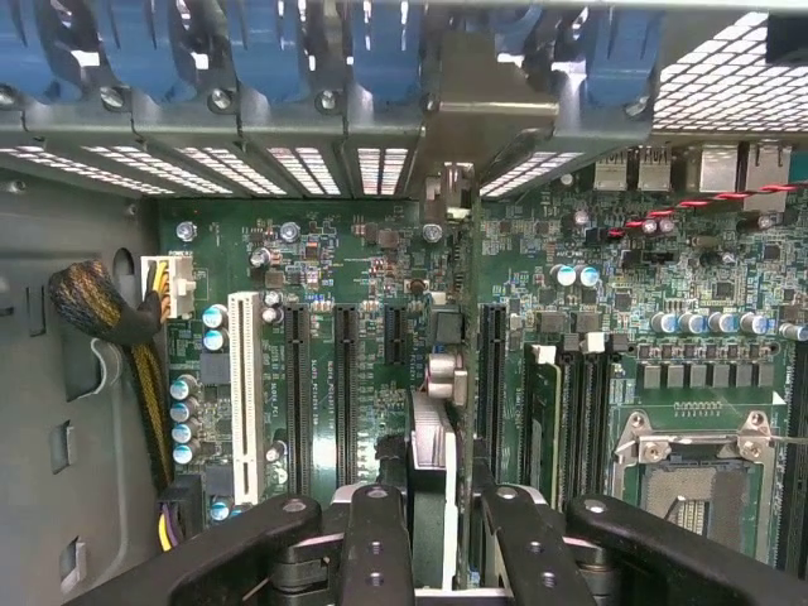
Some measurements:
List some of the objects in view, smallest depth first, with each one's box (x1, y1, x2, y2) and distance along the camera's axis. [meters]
1. blue plastic clip: [227, 0, 309, 104], 0.080 m
2. blue plastic clip: [96, 0, 198, 104], 0.080 m
3. blue plastic clip: [0, 0, 82, 105], 0.081 m
4. blue plastic clip: [348, 1, 423, 104], 0.082 m
5. blue plastic clip: [579, 9, 663, 107], 0.083 m
6. blue plastic clip: [490, 4, 543, 56], 0.087 m
7. black braided power cable: [49, 260, 173, 494], 0.136 m
8. white power connector: [140, 255, 196, 319], 0.186 m
9. white PCI slot: [227, 292, 265, 505], 0.193 m
10. black expansion slot: [384, 304, 409, 365], 0.201 m
11. black expansion slot: [333, 304, 359, 486], 0.202 m
12. black expansion slot: [284, 303, 313, 495], 0.202 m
13. black expansion slot: [477, 304, 508, 481], 0.204 m
14. blue cylindrical capacitor: [576, 265, 600, 288], 0.205 m
15. blue cylindrical capacitor: [650, 312, 677, 335], 0.208 m
16. blue cylindrical capacitor: [678, 312, 707, 335], 0.209 m
17. blue cylindrical capacitor: [708, 312, 739, 333], 0.210 m
18. green motherboard: [160, 187, 808, 563], 0.219 m

